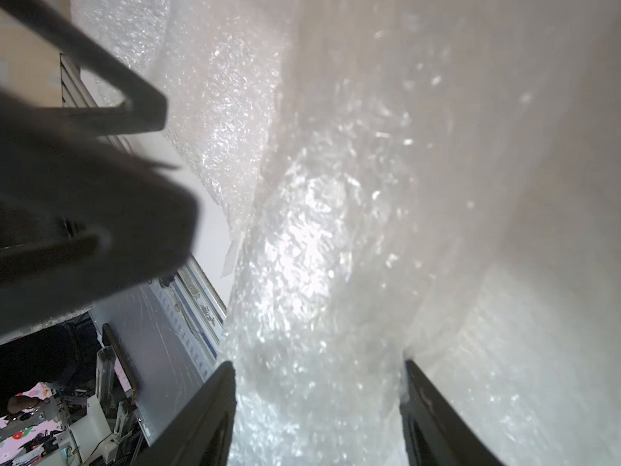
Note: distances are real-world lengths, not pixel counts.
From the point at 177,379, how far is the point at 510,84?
1.481 ft

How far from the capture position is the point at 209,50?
0.190 m

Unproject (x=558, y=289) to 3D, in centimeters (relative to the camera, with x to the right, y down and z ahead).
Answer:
(10.4, 2.2, 11.1)

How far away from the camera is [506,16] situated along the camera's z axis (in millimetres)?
100

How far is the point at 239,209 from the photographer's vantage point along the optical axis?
211 mm

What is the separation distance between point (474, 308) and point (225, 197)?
18.7 cm

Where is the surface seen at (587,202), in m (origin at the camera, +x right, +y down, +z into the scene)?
(0.105, -0.011, 0.100)

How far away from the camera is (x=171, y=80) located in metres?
0.224

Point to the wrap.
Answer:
[313, 282]

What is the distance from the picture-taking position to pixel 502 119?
10.8 centimetres

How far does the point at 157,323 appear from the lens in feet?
1.218

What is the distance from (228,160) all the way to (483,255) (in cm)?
17.9

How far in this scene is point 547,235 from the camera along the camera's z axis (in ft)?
0.356

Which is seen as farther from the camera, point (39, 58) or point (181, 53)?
point (39, 58)

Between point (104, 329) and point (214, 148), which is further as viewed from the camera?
point (104, 329)

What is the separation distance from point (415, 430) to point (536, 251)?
0.281ft

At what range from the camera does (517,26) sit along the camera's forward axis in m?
0.099

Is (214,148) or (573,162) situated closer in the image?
(573,162)
